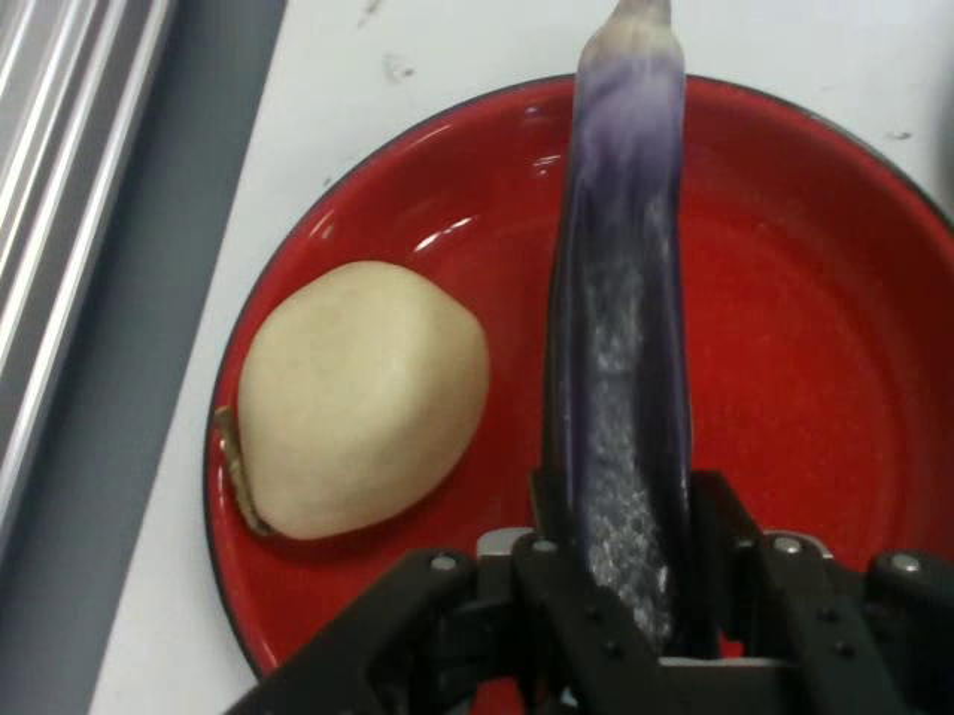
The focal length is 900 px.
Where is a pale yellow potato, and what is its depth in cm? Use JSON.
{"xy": [362, 396], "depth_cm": 25.2}
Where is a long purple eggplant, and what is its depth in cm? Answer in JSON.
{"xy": [626, 312], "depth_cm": 18.4}
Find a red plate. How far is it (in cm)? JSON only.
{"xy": [836, 343], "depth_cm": 28.6}
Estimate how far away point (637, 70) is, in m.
0.194
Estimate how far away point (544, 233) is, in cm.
32.5
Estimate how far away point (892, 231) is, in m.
0.270
